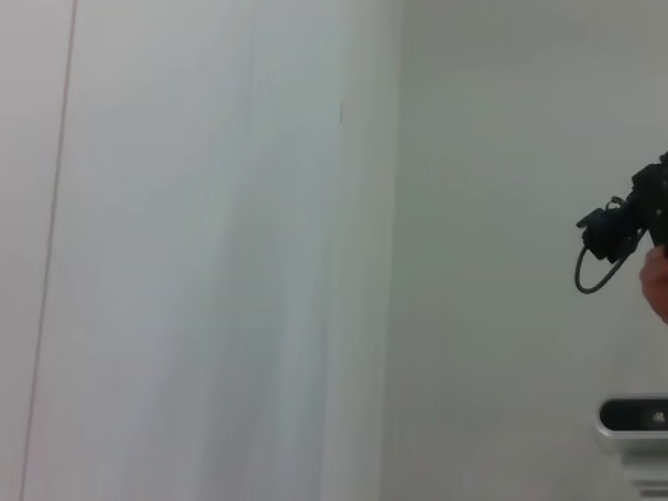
Could you tell me how far apart the surface at (591, 113) and the surface at (348, 242) really are?
44.6 cm
Which of these is closer to the viewer: the surface at (589, 49) or the surface at (260, 230)?
the surface at (260, 230)
I want to know how far the surface at (348, 242) is from the camera.
125.8 cm
Which object has the greater depth, the surface at (129, 114) or the surface at (591, 113)?
the surface at (591, 113)
How far does the surface at (105, 412) lie from the point of view of this shot?
72.7 cm
Give the 3D distance separating the surface at (589, 49) and the surface at (105, 412).
100.5 cm
How far away from the viewer does the surface at (31, 375) sit?
64.5 cm
